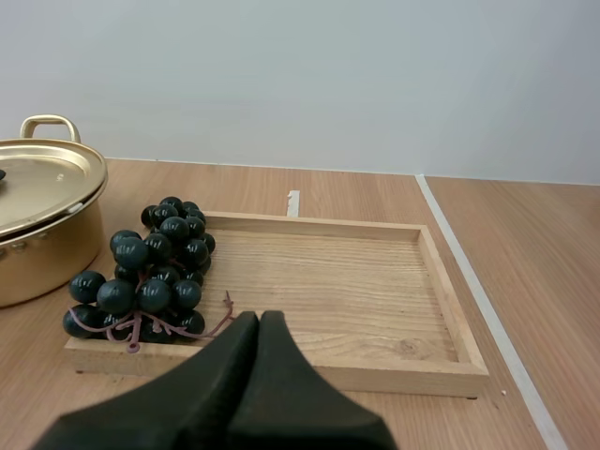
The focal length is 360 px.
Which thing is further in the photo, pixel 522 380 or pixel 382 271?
pixel 382 271

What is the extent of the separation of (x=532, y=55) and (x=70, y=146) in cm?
49.0

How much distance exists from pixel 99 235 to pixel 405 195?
331 mm

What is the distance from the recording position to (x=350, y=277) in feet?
1.005

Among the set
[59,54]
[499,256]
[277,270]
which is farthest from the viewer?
[59,54]

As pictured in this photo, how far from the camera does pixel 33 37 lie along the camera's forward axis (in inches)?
15.68

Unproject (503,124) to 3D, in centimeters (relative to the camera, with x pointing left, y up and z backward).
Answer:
(-24.8, 12.9, -44.4)

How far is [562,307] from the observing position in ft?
0.990

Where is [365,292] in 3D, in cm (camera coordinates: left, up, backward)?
(-5.1, -5.1, -29.4)

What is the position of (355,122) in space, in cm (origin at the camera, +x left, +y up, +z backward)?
(-6.6, 13.1, -44.7)

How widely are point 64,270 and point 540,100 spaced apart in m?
0.524

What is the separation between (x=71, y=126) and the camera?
349 mm

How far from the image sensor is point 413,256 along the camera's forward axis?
333 mm

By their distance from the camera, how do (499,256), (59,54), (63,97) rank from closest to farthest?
(499,256) → (59,54) → (63,97)

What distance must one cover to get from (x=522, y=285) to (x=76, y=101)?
529mm

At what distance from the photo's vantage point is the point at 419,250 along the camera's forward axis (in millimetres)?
340

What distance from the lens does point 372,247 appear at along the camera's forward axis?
0.342m

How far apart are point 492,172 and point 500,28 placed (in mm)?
176

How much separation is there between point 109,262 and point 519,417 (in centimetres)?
33.3

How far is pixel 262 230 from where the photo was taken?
0.348 meters

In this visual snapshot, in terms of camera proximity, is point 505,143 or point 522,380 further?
point 505,143

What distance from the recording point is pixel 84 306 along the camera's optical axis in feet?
0.740

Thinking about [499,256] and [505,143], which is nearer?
[499,256]
